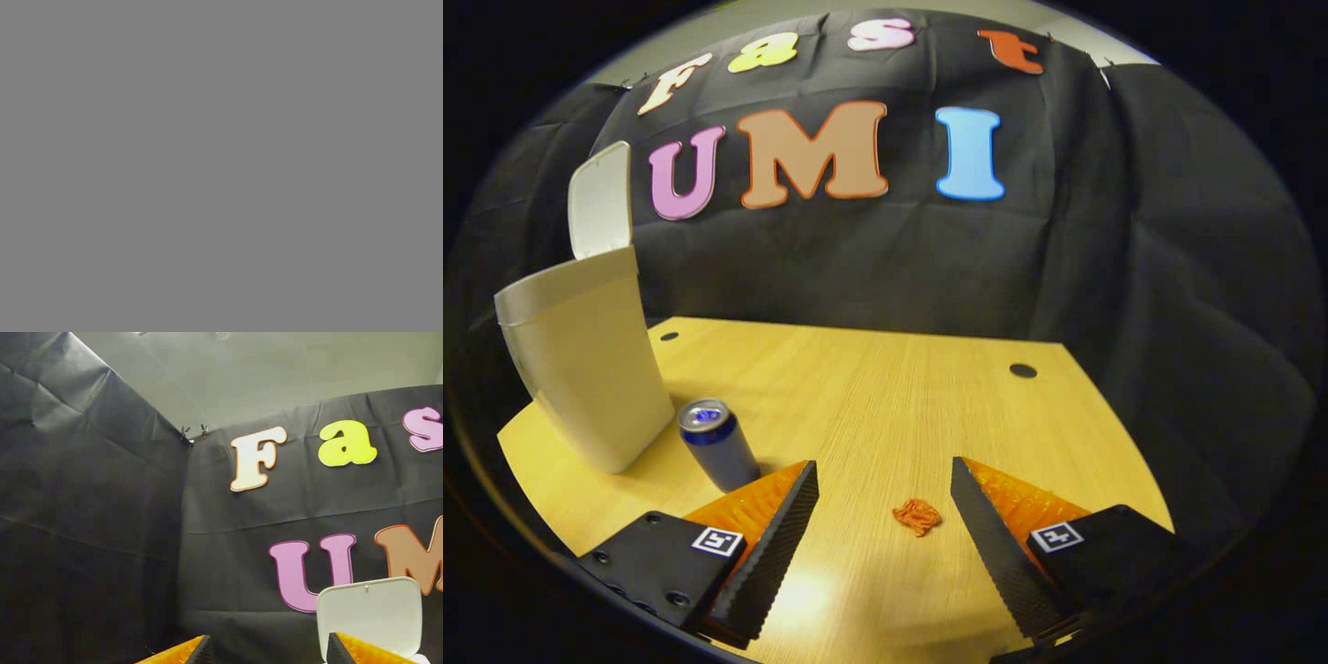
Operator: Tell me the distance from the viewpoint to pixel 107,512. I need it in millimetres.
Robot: About 665 mm.
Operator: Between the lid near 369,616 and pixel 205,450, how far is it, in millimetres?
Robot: About 1027 mm.
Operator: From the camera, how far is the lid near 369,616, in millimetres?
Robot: About 298 mm.
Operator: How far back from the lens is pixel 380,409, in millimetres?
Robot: About 782 mm.
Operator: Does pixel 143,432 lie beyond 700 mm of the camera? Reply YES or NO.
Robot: YES.
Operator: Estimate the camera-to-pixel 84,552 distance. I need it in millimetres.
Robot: About 560 mm.
